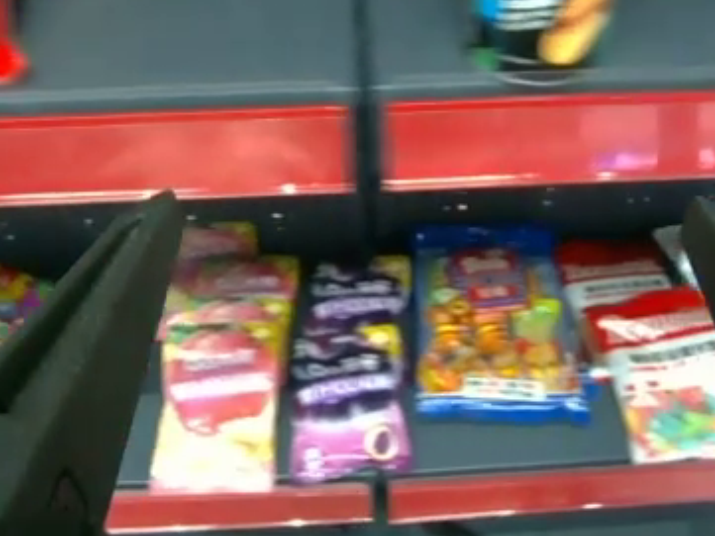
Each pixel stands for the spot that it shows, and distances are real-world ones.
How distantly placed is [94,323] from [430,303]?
1.981 feet

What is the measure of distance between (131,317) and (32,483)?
0.108ft

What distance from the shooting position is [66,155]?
29.9 cm

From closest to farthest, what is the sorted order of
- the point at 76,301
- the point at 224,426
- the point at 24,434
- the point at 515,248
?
the point at 24,434, the point at 76,301, the point at 224,426, the point at 515,248

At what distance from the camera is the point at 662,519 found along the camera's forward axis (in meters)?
0.96

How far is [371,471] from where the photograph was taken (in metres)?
0.60

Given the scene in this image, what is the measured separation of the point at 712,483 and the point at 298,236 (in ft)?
1.64

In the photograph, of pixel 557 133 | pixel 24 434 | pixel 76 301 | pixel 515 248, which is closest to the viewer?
pixel 24 434

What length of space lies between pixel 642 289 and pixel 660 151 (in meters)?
0.44

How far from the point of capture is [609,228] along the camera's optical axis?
2.551ft

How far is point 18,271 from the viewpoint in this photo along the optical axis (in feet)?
2.58

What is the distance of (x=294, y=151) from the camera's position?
0.30m

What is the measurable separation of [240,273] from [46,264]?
9.81 inches

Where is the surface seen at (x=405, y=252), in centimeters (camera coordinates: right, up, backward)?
(5.8, 1.8, -76.0)

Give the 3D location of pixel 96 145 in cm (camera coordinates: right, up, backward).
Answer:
(-11.7, 5.5, -29.8)

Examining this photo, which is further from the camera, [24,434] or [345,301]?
[345,301]

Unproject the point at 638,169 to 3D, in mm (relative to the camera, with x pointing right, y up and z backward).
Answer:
(129, 45, -291)

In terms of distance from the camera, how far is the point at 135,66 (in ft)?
1.03

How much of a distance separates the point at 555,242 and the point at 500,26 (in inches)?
21.19

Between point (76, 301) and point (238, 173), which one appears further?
point (238, 173)

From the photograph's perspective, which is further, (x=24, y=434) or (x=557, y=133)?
(x=557, y=133)

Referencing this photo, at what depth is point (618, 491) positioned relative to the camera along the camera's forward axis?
0.61 m

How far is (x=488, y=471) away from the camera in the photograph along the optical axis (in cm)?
59.9
